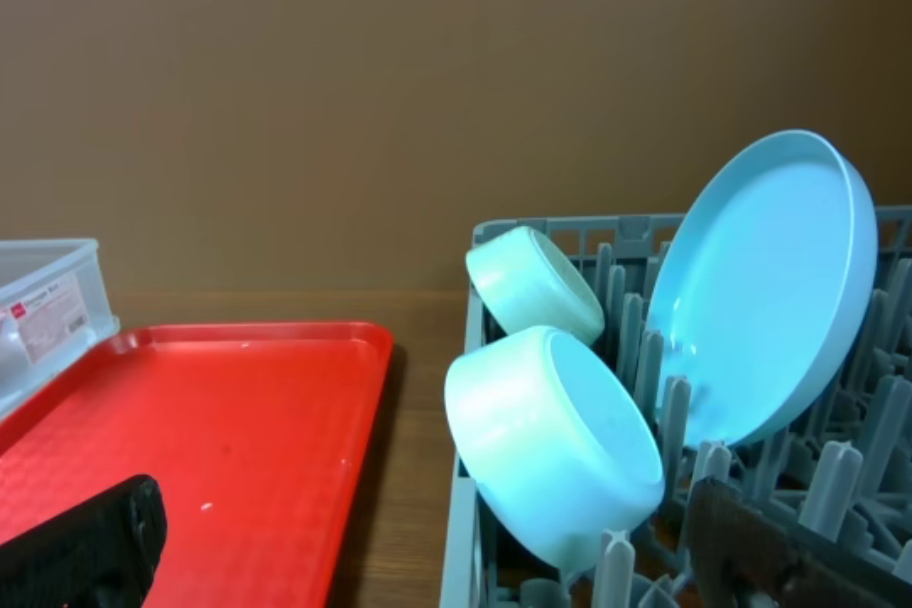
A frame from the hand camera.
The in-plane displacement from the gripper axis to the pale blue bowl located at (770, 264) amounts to 20.0 cm to the right and 4.0 cm down.
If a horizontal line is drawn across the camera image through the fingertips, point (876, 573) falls below it.
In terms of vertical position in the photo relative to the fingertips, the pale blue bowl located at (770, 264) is further up.
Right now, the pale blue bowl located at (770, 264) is 30.5 cm from the gripper tips.
